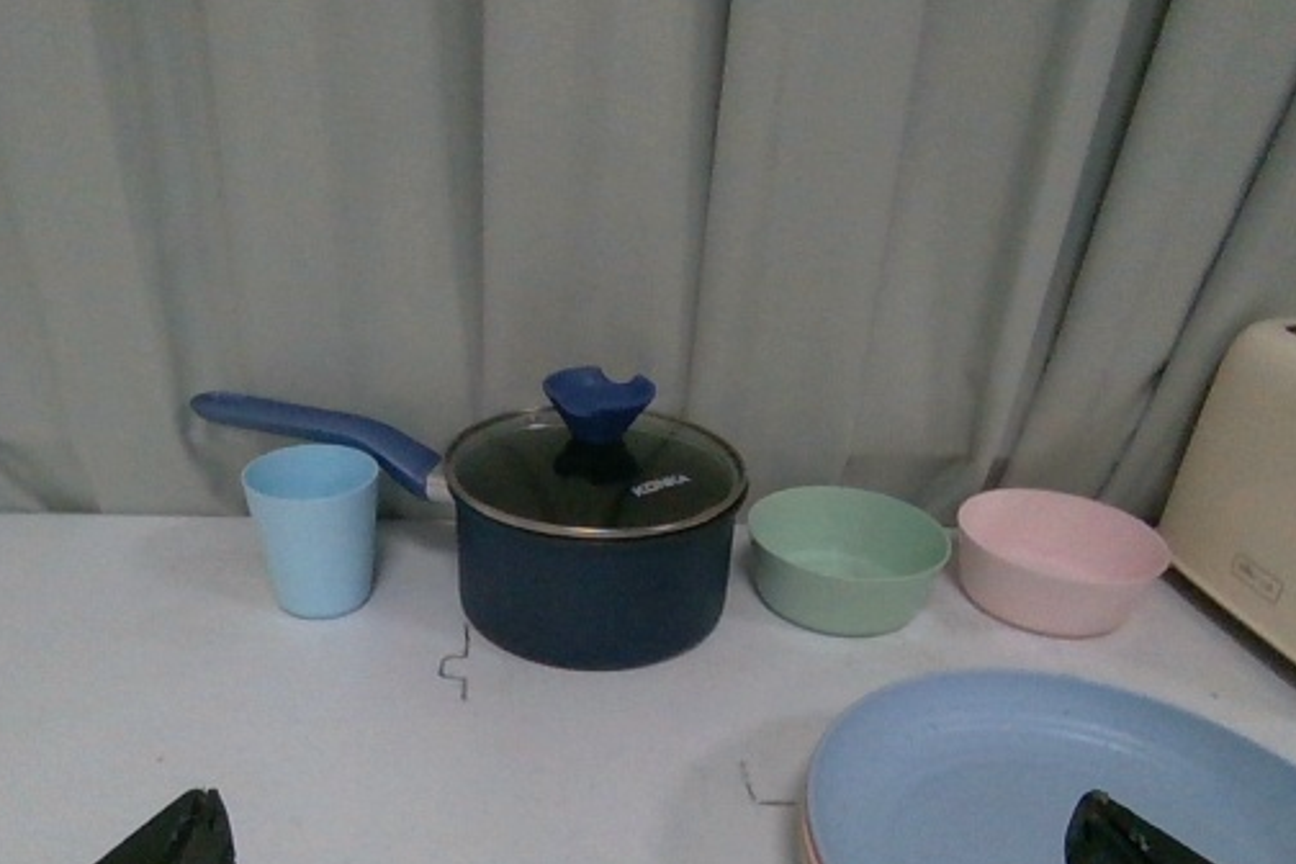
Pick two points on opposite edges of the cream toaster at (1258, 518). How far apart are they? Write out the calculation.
Actual size ≈ 18.3 cm
Edges: (1258, 325), (1258, 636)
Size in pixels = 636 − 325 = 311 px
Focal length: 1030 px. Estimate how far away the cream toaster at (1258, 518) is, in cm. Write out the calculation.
Distance = focal length × actual size ÷ size in pixels = 1030 × 18.3 ÷ 311 = 60.6 cm
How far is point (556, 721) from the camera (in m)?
0.527
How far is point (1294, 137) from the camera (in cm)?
55.3
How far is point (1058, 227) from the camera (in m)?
0.577
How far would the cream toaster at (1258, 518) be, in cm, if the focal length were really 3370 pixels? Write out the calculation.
Distance = focal length × actual size ÷ size in pixels = 3370 × 18.3 ÷ 311 = 198.3 cm
